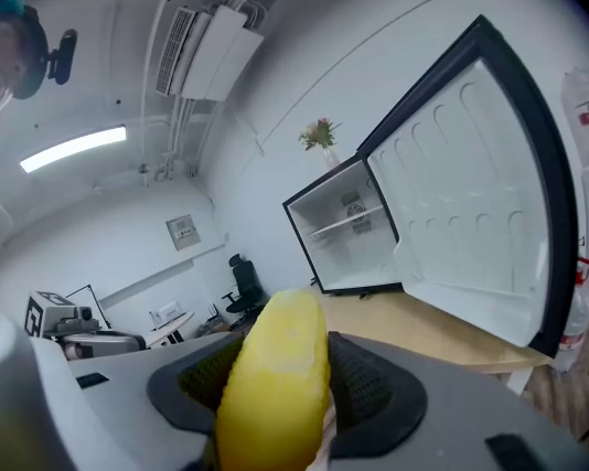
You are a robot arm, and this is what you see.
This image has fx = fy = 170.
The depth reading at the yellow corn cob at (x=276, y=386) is 7 cm.
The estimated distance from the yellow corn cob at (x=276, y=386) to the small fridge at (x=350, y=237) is 79 cm.
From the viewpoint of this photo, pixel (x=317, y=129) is 67 cm away.
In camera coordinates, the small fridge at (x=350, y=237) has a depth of 80 cm.
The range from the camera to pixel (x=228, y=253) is 303 cm.
